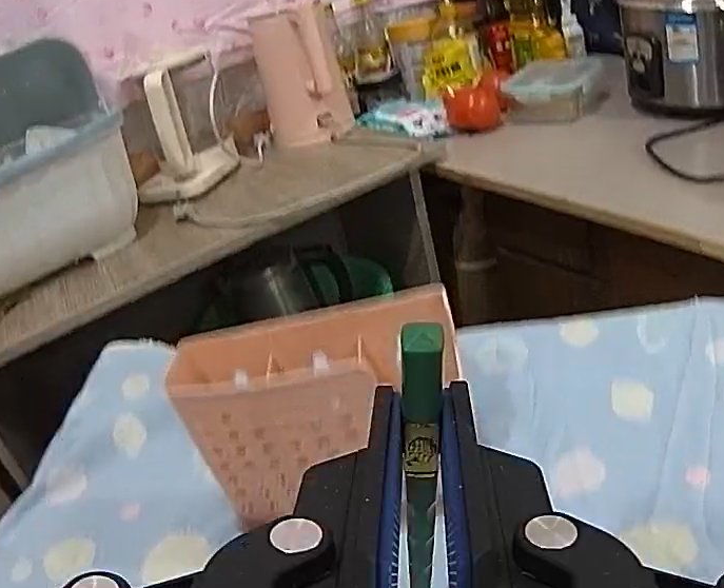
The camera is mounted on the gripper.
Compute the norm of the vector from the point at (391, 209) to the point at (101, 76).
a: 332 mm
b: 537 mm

b: 537 mm

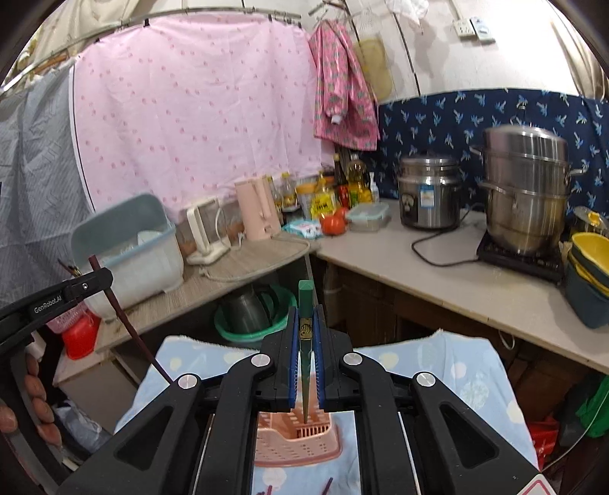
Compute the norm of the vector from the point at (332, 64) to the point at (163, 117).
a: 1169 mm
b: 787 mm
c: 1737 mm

b: 787 mm

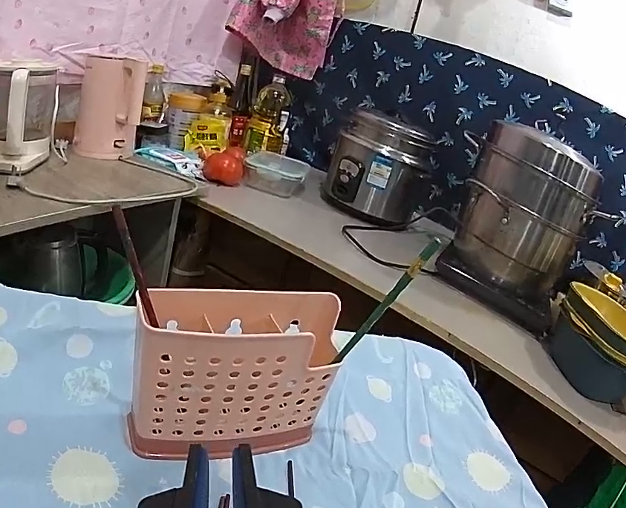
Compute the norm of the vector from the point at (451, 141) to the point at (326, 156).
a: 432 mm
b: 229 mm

a: 432 mm

